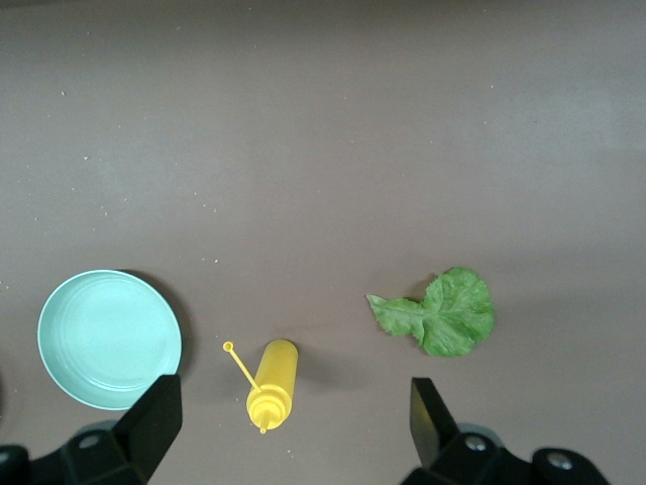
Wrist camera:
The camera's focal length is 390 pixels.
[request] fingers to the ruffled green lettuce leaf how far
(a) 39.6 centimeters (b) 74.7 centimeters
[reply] a
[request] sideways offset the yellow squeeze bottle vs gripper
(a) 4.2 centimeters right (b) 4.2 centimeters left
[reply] b
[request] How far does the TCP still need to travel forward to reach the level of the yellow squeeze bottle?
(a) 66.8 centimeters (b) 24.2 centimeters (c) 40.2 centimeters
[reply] b
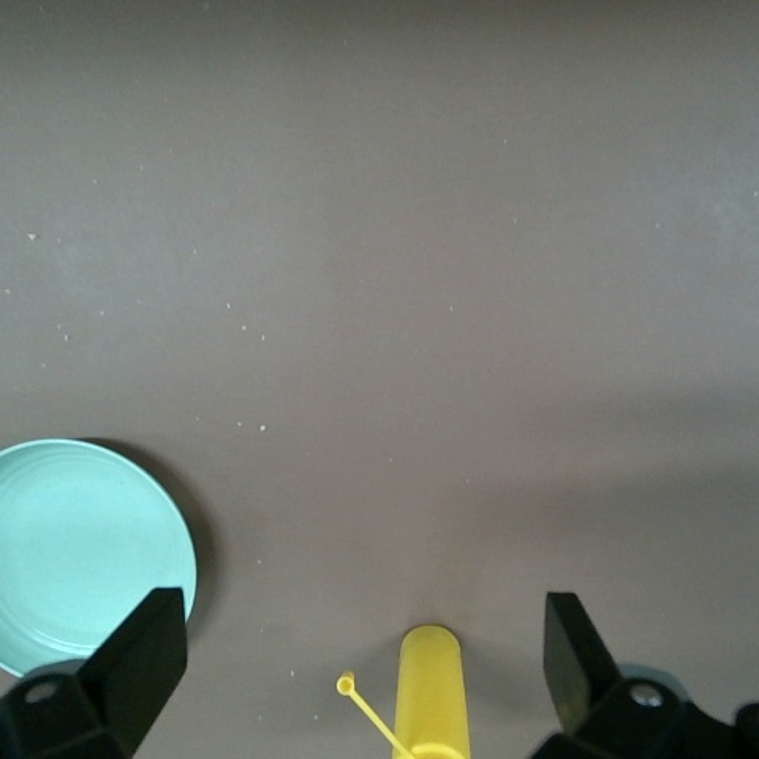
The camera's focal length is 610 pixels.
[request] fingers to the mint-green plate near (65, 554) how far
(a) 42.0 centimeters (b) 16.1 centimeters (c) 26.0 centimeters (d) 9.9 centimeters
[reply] a
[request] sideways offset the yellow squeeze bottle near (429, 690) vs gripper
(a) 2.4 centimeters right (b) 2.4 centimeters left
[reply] a
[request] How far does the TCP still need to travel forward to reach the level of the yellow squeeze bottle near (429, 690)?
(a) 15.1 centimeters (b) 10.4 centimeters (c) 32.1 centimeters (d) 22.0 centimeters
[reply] d
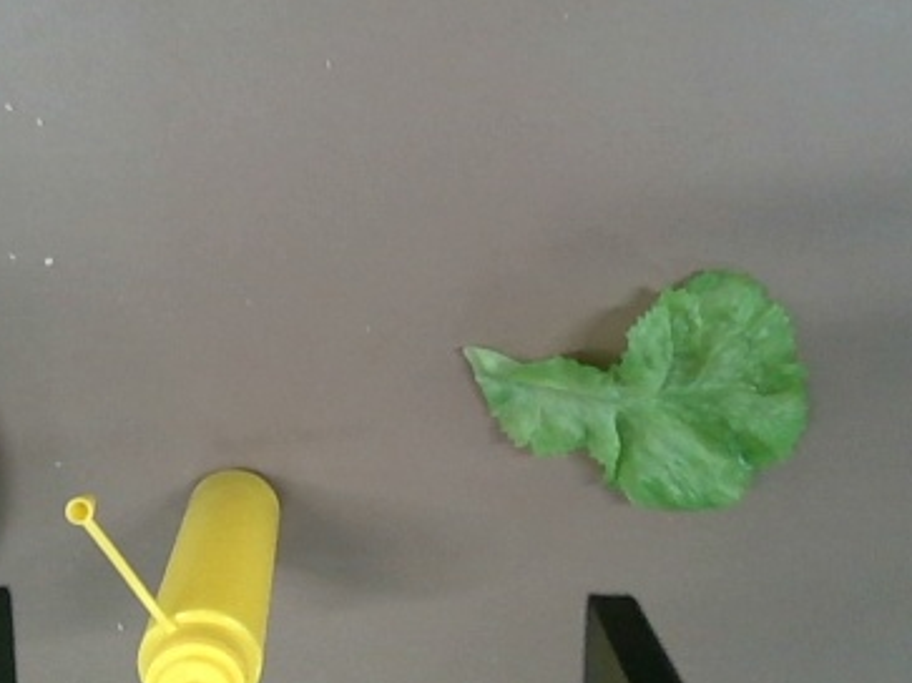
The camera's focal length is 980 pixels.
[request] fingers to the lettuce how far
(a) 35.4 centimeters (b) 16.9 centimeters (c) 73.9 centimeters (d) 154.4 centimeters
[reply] a
